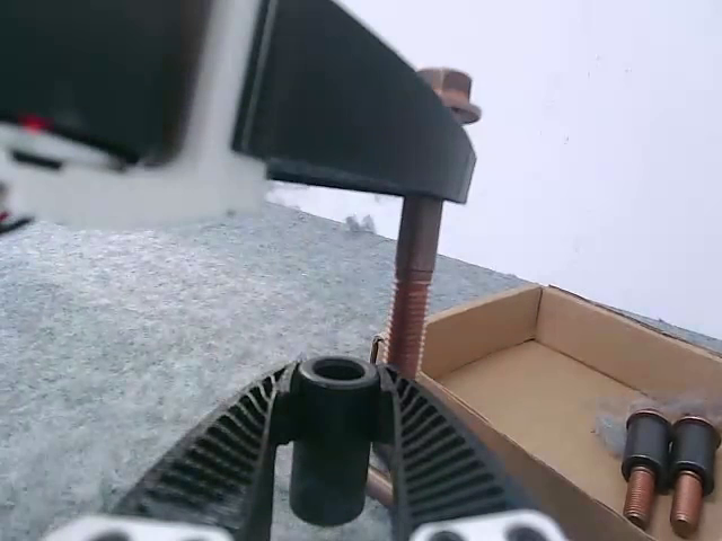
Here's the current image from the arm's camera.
From where the picture was taken, the point at (306, 411) is about 0.113 meters away.
Measured from the camera, the point at (448, 367) is 0.301 meters away.
The black sleeve seen at (329, 452) appears at a camera distance of 0.114 meters.
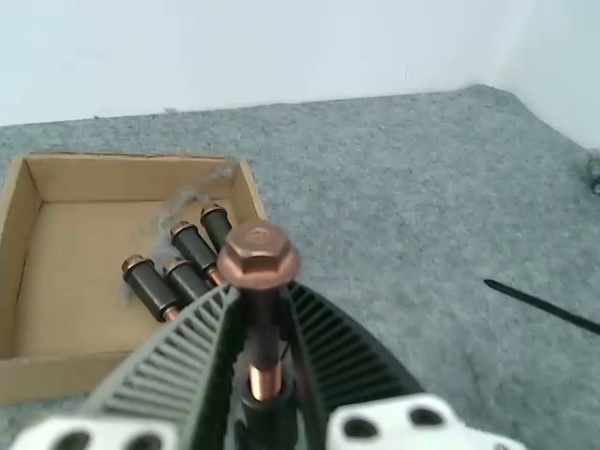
From where the picture was taken, the bolt seen at (255, 258) is about 0.108 meters away.
Measured from the camera, the point at (355, 311) is 0.303 meters away.
The point at (118, 306) appears at a camera distance of 0.272 meters.
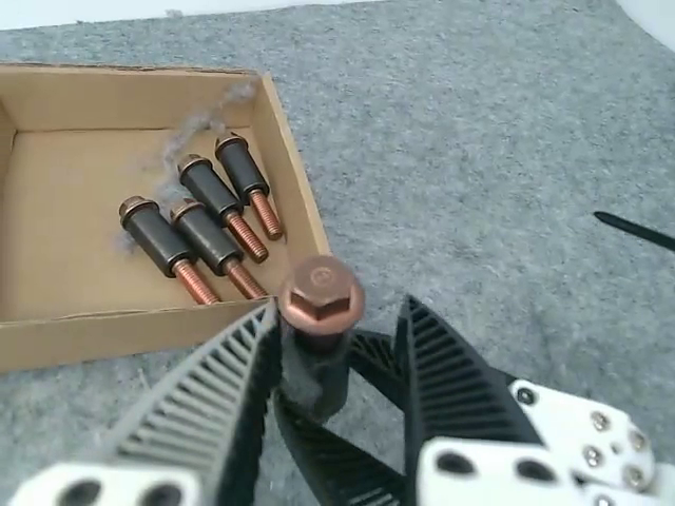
From where the picture was taken, the bolt seen at (321, 297) is about 0.109 meters away.
Measured from the camera, the point at (467, 372) is 0.099 meters away.
The point at (33, 297) appears at a camera distance of 0.231 meters.
